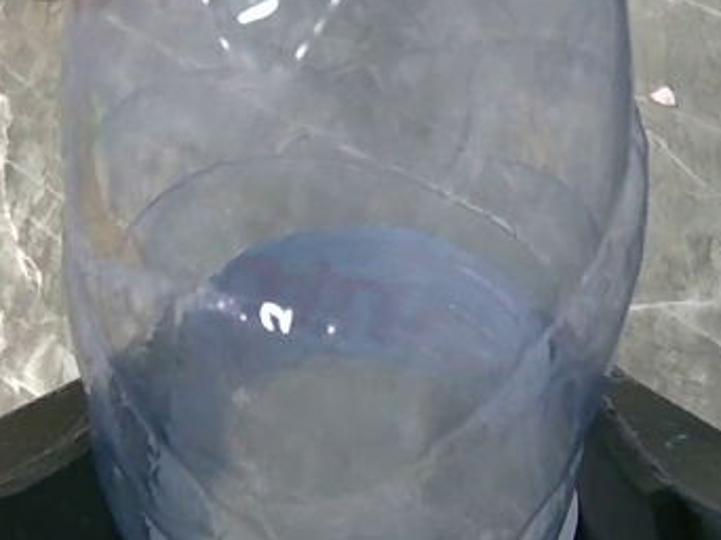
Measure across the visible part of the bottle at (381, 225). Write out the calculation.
True size ≈ 22.9 cm
Edge pixels: (66, 225), (641, 225)
Apparent size = 641 - 66 = 575 px
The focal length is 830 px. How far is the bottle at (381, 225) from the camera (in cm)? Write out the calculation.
Distance from the camera = focal length × true size / apparent size = 830 × 22.9 / 575 = 33.1 cm
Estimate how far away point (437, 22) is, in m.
0.343
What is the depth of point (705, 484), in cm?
7.4
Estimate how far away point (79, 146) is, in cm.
35.2
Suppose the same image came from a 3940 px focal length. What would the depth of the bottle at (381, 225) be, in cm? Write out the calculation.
Distance from the camera = focal length × true size / apparent size = 3940 × 22.9 / 575 = 156.9 cm
